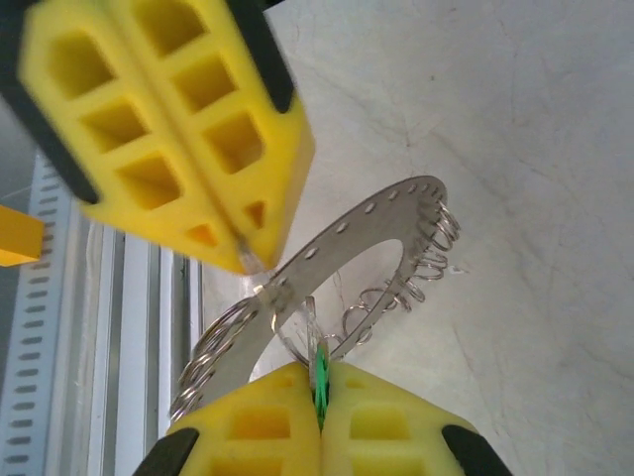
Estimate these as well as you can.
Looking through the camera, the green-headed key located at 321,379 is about 0.08 m away.
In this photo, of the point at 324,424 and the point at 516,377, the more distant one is the point at 516,377.
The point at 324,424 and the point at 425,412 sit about 0.02 m from each other.
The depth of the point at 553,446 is 0.20 m.
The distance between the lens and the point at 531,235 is 0.23 m.
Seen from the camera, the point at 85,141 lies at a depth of 0.07 m.
